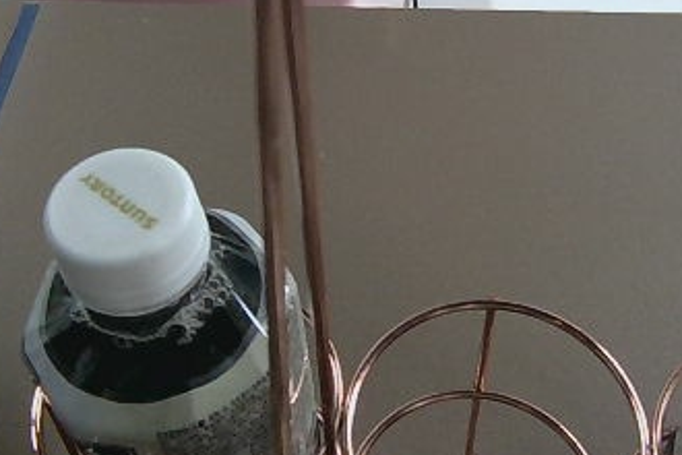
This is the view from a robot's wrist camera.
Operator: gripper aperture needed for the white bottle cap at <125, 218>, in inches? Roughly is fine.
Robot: approximately 1 in
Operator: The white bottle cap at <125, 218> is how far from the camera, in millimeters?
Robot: approximately 187 mm
